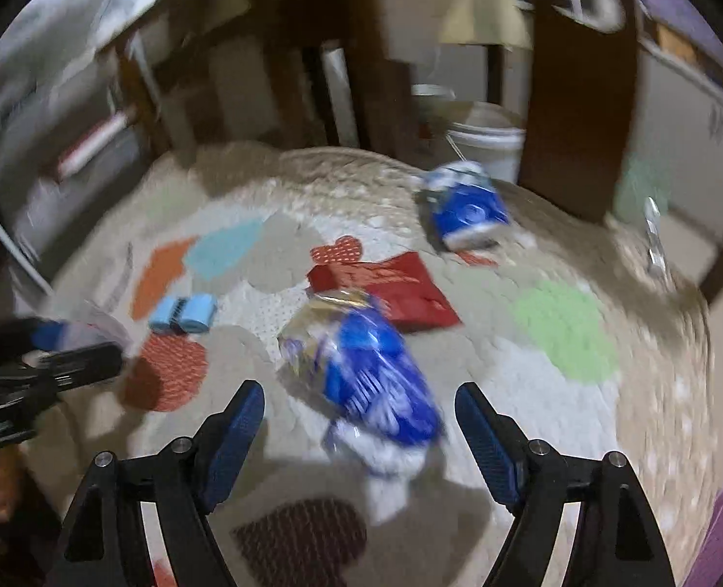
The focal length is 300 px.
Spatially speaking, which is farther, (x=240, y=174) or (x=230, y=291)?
(x=240, y=174)

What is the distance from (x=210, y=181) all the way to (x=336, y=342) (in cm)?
39.1

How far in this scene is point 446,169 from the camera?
234 millimetres

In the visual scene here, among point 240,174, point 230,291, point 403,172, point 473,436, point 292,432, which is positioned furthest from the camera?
point 240,174

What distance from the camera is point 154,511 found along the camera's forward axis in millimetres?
117

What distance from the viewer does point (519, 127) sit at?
0.66 metres

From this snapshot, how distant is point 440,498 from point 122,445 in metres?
0.22

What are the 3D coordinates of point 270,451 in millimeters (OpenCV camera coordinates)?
(-51, 88, 145)

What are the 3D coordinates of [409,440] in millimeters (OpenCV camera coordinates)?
(22, 65, 119)

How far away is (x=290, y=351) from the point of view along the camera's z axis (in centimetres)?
14.0

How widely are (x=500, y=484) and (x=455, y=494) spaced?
0.07 metres

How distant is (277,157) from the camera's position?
1.022 feet

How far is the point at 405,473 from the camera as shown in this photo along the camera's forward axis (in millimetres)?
131

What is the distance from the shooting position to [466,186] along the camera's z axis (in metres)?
0.22

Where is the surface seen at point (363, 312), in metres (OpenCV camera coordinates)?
(0.001, 0.009, 0.138)

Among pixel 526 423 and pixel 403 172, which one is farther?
pixel 403 172

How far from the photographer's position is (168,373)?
0.598ft

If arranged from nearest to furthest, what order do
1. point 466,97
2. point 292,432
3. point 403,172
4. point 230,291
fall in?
point 292,432
point 230,291
point 403,172
point 466,97

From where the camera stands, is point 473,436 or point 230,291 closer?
point 473,436

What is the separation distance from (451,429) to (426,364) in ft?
0.14

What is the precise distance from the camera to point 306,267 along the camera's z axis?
0.758ft

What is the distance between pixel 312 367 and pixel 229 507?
0.10 m

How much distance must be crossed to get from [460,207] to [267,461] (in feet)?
0.72
